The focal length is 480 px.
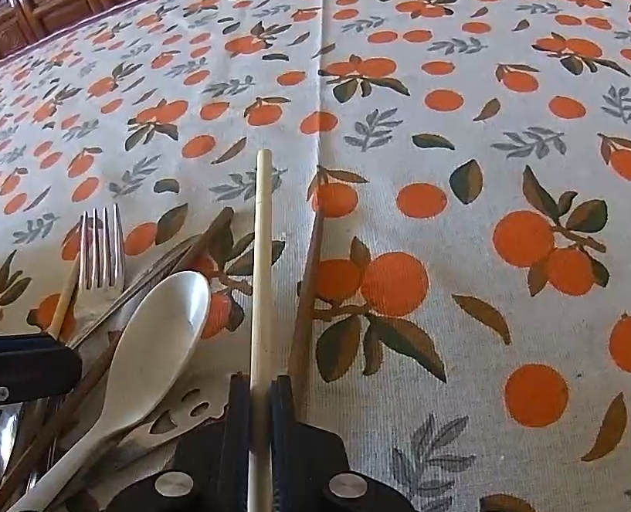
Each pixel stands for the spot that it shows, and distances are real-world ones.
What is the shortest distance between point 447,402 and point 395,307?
40 millimetres

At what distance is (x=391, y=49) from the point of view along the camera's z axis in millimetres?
289

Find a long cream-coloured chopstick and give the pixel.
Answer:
(260, 279)

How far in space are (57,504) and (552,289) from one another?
7.53 inches

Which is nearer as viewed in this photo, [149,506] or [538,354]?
[149,506]

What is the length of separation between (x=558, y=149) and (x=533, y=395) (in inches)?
4.79

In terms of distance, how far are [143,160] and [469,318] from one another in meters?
0.208

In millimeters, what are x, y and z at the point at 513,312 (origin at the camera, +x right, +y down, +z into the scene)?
(68, 18, 152)

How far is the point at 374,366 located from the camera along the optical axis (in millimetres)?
151

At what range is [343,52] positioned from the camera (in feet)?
0.978

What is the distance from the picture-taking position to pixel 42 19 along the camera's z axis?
3.773 feet

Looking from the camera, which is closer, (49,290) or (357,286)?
(357,286)

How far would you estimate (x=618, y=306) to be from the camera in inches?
5.58

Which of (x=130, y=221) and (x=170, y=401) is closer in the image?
(x=170, y=401)

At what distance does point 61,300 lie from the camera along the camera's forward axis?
0.201m

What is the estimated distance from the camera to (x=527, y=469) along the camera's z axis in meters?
0.117

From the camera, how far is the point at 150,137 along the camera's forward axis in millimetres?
285

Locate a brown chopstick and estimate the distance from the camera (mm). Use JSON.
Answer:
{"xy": [307, 310], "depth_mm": 171}

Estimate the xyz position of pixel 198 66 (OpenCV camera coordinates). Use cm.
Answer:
(-8.9, -15.0, 34.4)
